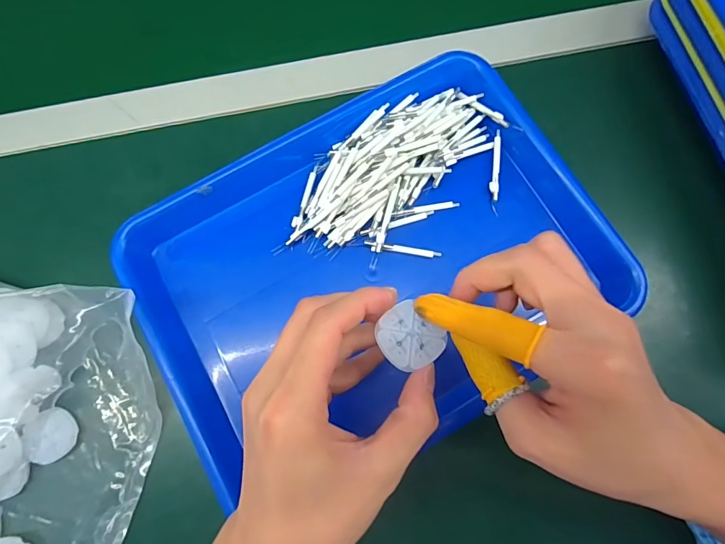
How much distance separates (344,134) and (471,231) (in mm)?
130

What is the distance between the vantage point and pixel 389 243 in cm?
31.4

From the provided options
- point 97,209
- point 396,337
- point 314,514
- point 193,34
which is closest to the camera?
point 314,514

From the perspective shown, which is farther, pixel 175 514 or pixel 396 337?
pixel 175 514

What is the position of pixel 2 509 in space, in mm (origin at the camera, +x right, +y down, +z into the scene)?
(-254, 167, 287)

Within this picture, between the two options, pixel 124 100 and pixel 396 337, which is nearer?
pixel 396 337

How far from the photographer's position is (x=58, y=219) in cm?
34.5

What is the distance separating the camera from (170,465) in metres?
0.30

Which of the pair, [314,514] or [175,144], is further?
[175,144]

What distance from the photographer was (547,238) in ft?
0.65

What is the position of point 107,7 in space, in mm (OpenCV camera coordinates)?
(-414, -429, 662)

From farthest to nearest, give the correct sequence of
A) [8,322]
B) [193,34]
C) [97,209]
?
1. [193,34]
2. [97,209]
3. [8,322]

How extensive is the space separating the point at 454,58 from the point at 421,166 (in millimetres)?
91

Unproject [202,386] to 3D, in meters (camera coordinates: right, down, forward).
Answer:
(-0.114, 0.081, 0.291)

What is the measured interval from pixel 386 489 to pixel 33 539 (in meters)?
0.27

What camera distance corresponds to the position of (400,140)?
12.46 inches

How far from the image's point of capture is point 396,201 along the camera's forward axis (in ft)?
1.03

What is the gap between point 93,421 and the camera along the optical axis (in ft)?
0.98

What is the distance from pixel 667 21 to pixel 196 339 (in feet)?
1.45

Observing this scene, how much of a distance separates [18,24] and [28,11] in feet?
0.09

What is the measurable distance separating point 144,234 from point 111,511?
19.6 cm

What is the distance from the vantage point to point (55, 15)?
60.3 centimetres

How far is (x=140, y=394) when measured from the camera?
0.29 m
